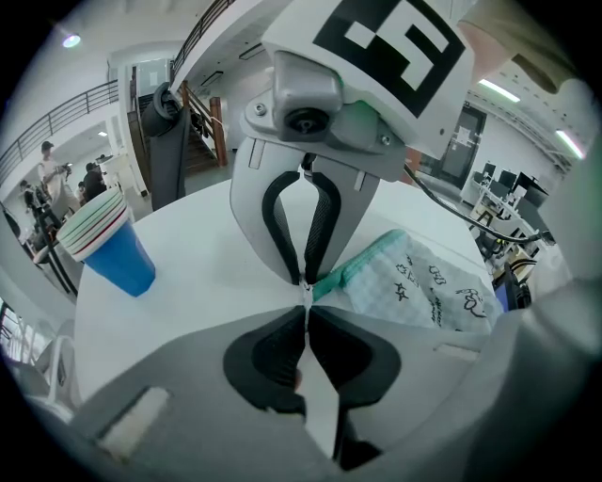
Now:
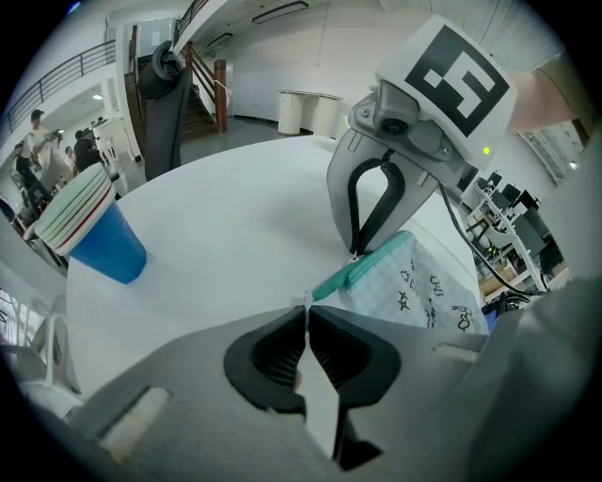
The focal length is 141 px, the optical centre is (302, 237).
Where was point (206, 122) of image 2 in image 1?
[207, 157]
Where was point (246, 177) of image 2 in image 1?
hidden
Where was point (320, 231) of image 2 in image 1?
hidden
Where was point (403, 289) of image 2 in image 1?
[400, 280]
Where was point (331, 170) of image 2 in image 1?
moved
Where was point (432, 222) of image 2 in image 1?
[427, 220]
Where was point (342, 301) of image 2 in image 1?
[340, 299]
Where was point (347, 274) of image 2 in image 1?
[342, 272]
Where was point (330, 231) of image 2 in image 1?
hidden
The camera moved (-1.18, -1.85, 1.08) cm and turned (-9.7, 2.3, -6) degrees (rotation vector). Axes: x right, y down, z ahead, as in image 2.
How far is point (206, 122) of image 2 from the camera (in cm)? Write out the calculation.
Match in image 1: (207, 157)
Lens distortion: too large to triangulate
Estimated depth ~ 191.1 cm
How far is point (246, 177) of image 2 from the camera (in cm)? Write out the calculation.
Match in image 1: hidden, so can't triangulate
Estimated depth ~ 22.3 cm
